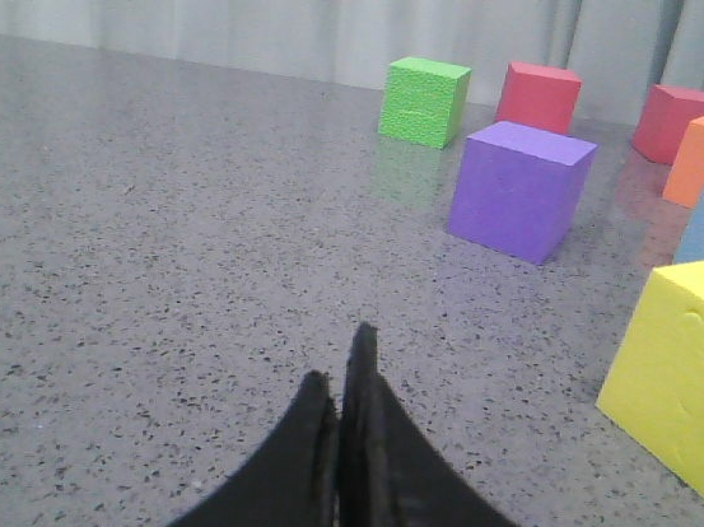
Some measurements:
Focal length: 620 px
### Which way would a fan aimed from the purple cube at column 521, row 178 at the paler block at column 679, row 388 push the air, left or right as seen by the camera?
right

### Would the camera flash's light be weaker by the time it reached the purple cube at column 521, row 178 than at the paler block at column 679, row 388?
yes

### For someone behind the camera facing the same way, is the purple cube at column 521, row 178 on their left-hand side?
no

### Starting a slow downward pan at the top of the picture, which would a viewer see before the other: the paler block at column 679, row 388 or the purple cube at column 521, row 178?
the purple cube

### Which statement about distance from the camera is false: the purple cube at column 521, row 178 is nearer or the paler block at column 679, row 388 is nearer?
the purple cube is nearer

